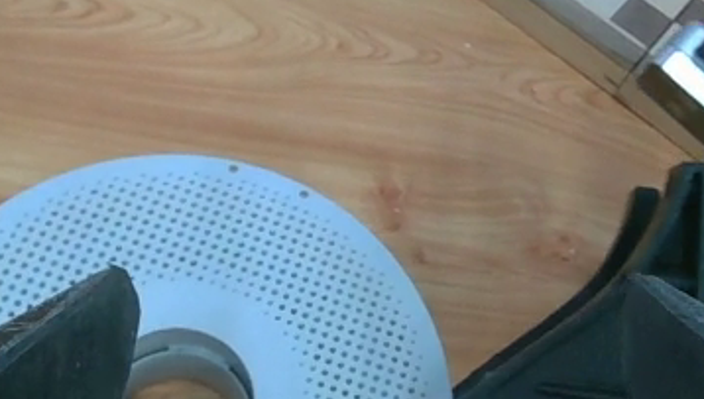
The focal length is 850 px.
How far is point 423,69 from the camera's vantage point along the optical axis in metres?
0.471

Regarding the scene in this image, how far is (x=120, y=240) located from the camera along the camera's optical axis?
12.61 inches

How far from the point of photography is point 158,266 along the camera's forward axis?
31.8 centimetres

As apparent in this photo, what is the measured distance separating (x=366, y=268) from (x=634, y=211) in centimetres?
10.6

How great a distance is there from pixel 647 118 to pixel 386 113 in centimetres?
15.2

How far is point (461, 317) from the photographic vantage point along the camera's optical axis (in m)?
0.403

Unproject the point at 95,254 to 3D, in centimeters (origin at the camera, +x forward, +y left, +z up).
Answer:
(31.6, 9.4, -2.0)

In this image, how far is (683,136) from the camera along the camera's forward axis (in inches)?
18.50

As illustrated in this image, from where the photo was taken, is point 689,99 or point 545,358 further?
point 689,99

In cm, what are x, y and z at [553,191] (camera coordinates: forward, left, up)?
(44.7, -10.7, 0.4)

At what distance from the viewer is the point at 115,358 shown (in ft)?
0.461

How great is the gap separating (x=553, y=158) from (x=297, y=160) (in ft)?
0.456

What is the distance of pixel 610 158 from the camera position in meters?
0.464

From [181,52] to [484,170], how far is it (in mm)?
170

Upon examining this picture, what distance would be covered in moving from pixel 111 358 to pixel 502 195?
324 millimetres

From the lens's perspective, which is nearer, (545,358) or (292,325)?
(545,358)

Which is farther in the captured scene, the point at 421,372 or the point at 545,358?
the point at 421,372

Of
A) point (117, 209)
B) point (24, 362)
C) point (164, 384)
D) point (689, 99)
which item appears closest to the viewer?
point (24, 362)

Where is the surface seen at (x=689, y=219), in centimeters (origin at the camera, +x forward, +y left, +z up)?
(26.6, -10.7, -0.6)

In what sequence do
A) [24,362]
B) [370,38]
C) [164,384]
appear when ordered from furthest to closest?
[370,38], [164,384], [24,362]

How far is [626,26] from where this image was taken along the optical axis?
0.479 m

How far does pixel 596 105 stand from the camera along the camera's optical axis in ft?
1.575
